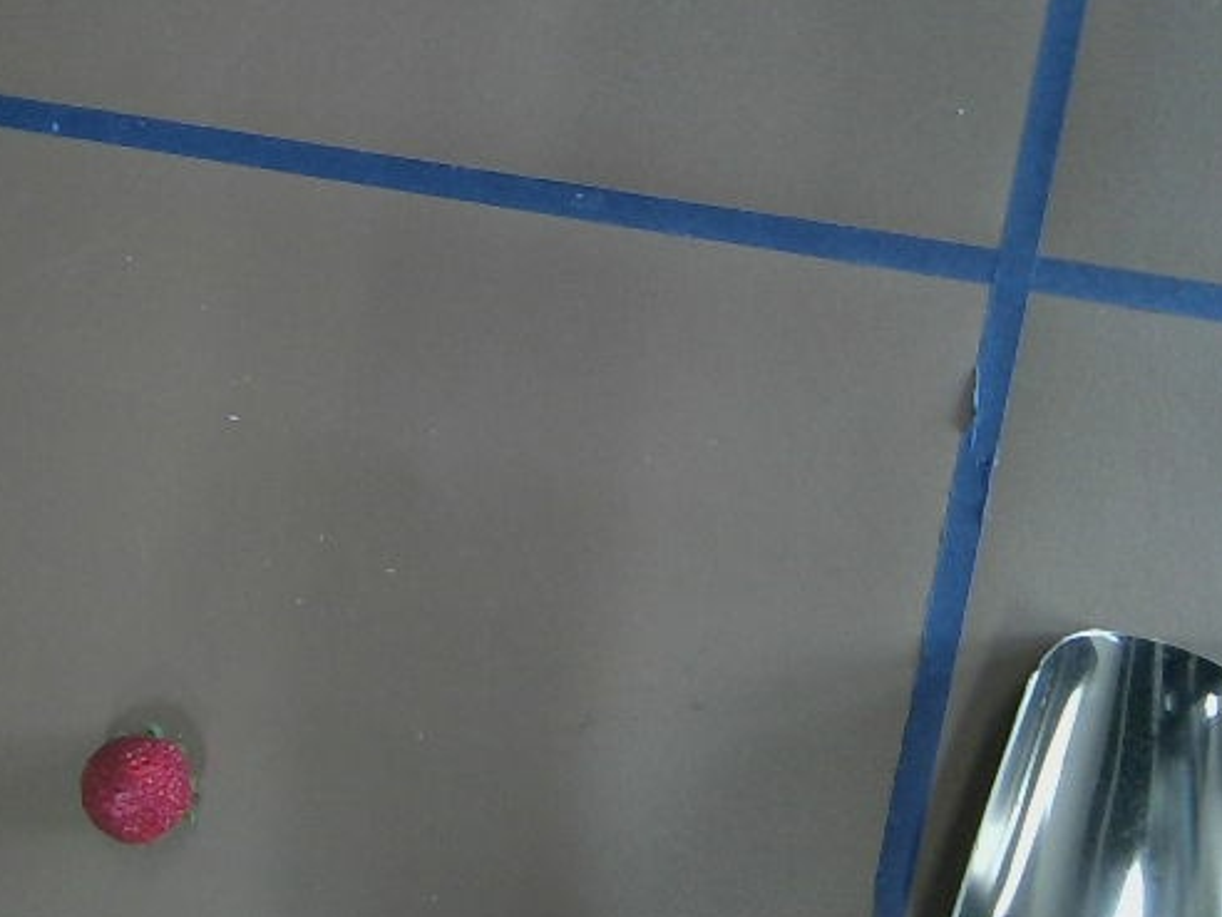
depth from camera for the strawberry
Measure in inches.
about 12.9 in
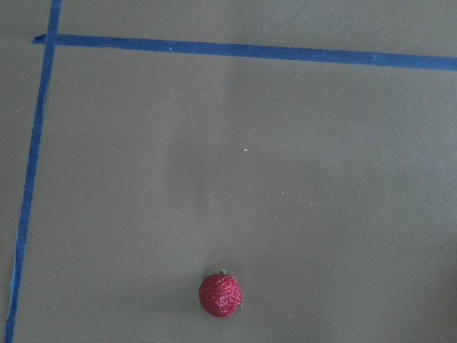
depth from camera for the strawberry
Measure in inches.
about 9.3 in
